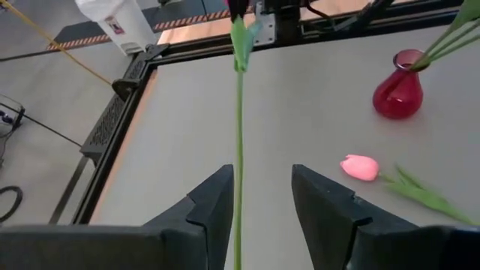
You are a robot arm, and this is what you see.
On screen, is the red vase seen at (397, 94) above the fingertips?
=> Yes.
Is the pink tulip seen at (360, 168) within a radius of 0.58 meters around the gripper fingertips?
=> Yes
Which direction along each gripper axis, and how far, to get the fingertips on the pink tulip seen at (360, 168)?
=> The hand-frame displacement from the fingertips to the pink tulip seen at (360, 168) is 15.2 centimeters to the right, 9.8 centimeters down and 20.2 centimeters forward.
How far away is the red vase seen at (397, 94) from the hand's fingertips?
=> The fingertips are 33.9 centimeters from the red vase seen at (397, 94).
